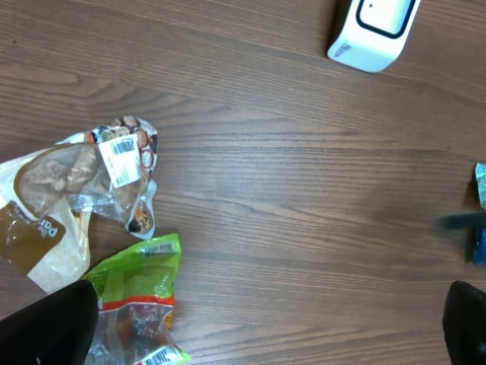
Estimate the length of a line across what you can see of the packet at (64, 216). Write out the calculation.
True size ≈ 13.6 cm
Edges: (40, 150), (84, 271)
Apparent size = √((84 − 40)² + (271 − 150)²) = 129 px
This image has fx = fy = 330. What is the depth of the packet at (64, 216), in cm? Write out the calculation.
Distance from the camera = focal length × true size ÷ apparent size = 330 × 13.6 ÷ 129 = 34.8 cm
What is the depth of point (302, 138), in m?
0.460
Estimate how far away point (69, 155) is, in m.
0.334
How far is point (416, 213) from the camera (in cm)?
50.6
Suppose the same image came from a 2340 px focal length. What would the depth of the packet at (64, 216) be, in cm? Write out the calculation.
Distance from the camera = focal length × true size ÷ apparent size = 2340 × 13.6 ÷ 129 = 246.7 cm
